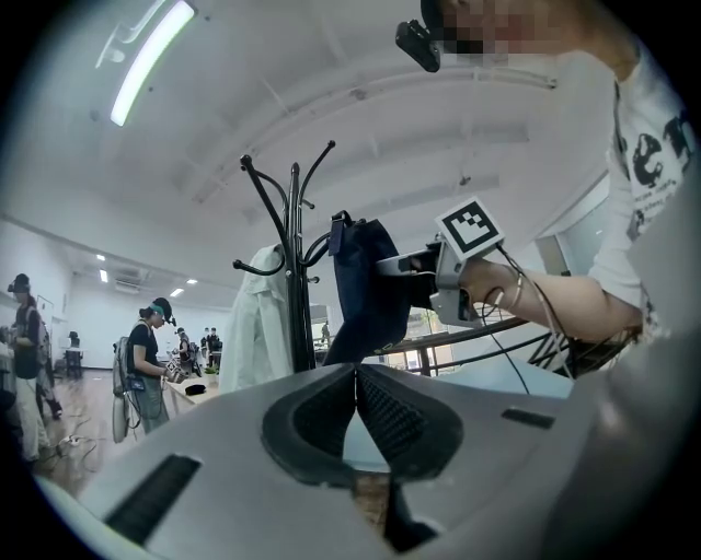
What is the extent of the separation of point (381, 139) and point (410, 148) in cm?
49.7

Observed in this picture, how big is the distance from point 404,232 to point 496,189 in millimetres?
2523

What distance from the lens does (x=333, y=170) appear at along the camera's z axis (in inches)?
92.97

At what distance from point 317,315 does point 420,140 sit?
208.01 inches

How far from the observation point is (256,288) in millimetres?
397

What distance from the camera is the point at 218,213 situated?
8.133 ft

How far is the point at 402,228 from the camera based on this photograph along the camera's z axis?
13.457 feet

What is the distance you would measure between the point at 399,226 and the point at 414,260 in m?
4.20

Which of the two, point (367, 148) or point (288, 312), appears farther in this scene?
point (367, 148)

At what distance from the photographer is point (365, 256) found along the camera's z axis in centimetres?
25.5

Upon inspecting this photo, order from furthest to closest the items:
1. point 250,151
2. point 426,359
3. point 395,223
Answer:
point 395,223
point 250,151
point 426,359

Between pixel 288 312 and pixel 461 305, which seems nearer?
pixel 461 305

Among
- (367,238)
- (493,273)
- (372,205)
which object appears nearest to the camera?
(493,273)

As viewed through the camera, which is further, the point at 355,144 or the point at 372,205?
the point at 372,205

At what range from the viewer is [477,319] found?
19.0cm

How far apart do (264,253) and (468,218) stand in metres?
0.47

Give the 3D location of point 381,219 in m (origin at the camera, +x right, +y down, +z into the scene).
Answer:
(0.711, -1.448, 3.764)

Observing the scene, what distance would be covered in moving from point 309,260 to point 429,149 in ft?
9.78

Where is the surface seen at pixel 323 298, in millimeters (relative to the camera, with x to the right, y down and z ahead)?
(-900, 580, 5228)

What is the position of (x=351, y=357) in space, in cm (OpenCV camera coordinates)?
(-0.1, 11.9, 24.2)

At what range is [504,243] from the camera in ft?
0.52

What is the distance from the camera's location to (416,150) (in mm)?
2111

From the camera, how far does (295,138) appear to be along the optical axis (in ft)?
5.62
